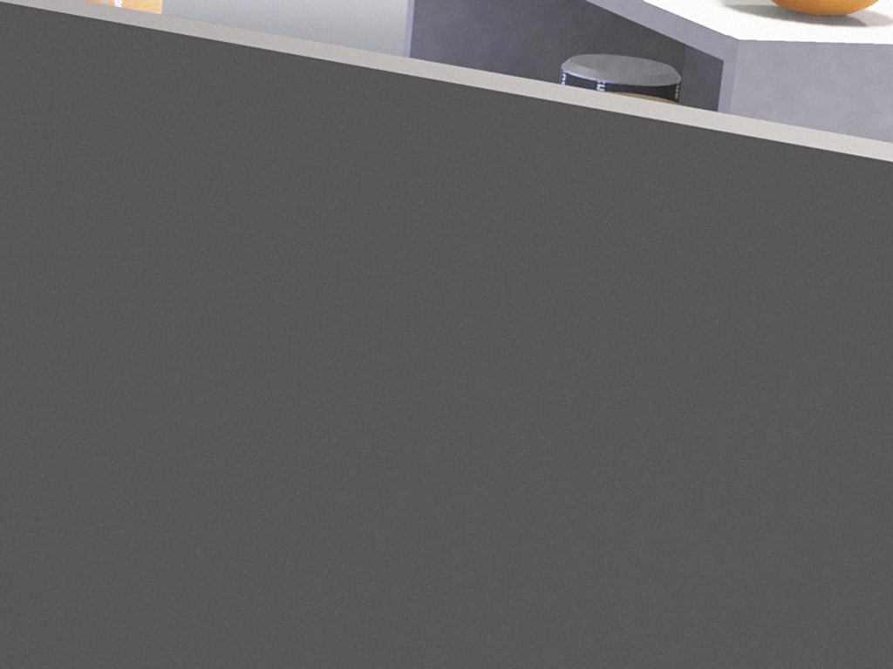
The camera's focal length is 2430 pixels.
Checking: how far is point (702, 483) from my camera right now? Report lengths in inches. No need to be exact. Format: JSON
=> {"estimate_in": 22}
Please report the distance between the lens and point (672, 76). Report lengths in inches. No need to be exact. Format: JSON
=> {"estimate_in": 52}
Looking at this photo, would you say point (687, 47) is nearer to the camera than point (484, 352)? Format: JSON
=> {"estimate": false}
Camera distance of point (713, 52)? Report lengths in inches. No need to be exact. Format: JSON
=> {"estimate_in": 41}
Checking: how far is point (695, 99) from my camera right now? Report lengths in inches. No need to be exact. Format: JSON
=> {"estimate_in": 57}
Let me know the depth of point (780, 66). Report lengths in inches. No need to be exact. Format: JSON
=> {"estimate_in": 41}
